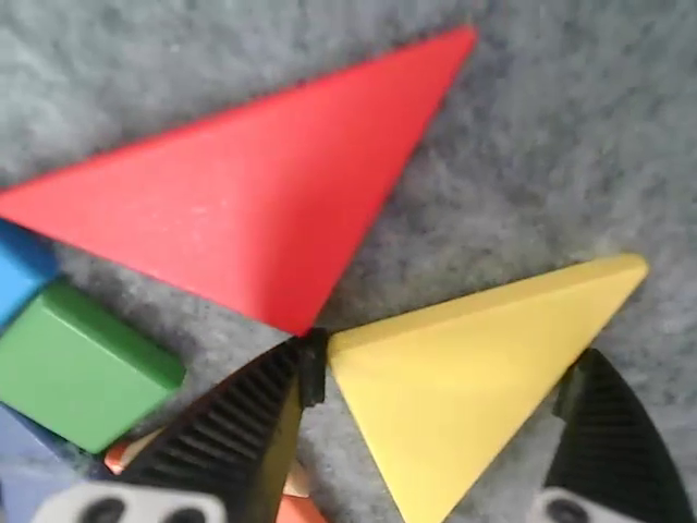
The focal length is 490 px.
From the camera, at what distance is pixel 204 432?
89mm

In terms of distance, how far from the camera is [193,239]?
9.9 centimetres

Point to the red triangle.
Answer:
(252, 208)

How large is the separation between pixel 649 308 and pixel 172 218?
0.338ft

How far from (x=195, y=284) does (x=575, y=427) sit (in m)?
0.078

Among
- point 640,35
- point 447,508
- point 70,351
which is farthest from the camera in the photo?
point 447,508

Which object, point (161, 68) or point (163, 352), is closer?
point (161, 68)

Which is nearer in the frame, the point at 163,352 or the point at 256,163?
the point at 256,163

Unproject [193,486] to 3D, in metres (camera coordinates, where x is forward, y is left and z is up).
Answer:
(0.079, 0.024, -0.037)

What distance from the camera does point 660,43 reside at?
8.5 centimetres

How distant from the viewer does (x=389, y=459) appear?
0.126 meters

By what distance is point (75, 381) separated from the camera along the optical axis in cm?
11.3

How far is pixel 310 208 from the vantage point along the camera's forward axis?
0.313 feet

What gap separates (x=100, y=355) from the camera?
11.0 centimetres

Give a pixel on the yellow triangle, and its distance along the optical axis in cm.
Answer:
(469, 382), 11.4 cm

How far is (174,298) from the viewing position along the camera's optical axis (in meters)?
0.115

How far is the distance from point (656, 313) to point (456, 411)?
49 mm

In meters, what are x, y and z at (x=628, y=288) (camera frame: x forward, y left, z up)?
(0.101, -0.058, -0.007)

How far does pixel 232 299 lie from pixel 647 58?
9.0cm
